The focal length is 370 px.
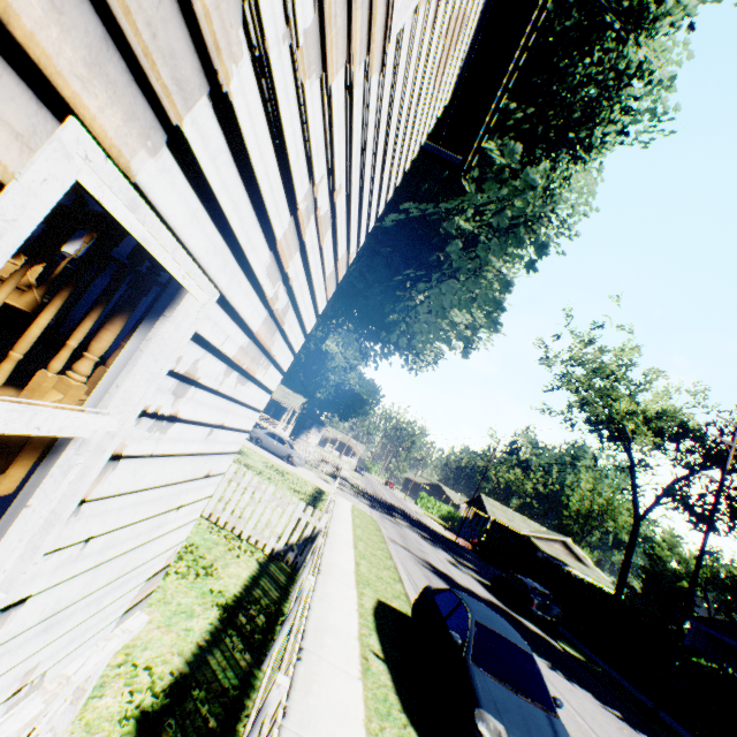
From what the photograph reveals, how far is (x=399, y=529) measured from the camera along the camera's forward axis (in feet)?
85.7

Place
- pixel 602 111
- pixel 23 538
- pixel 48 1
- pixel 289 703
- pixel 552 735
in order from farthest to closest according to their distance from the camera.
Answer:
pixel 602 111, pixel 552 735, pixel 289 703, pixel 23 538, pixel 48 1

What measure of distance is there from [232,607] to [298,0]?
7484 millimetres

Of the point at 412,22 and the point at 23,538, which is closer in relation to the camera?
the point at 23,538

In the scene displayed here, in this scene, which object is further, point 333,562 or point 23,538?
point 333,562

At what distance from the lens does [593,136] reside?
1238 cm

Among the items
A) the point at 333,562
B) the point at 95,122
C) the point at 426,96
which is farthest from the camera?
the point at 333,562

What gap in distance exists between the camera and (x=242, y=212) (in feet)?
5.71

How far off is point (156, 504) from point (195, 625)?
4.08 metres

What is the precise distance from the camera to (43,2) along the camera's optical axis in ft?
2.43

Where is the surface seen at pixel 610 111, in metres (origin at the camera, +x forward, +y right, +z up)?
(12.45, 8.19, 8.69)

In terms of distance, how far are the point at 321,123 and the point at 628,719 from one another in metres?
18.0

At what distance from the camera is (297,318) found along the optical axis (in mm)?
3377

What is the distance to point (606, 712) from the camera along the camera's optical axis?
11242 millimetres

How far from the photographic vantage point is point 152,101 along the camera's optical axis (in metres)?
1.06

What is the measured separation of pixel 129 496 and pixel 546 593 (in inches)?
923

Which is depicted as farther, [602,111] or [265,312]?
[602,111]

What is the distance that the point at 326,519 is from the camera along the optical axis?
938 centimetres

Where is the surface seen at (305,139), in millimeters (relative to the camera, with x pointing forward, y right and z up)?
(1950, -332, 1210)

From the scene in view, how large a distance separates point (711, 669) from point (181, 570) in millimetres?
20020

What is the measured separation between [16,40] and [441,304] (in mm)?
12574

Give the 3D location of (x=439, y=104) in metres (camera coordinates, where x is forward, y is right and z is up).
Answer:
(4.41, 0.85, 3.17)

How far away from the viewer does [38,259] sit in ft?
3.94
